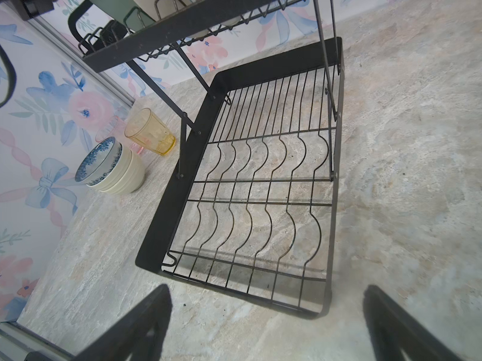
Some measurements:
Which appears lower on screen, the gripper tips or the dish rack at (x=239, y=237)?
The gripper tips.
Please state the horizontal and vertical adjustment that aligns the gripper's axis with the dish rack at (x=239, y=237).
Left: 1.7 inches, down: 5.6 inches.
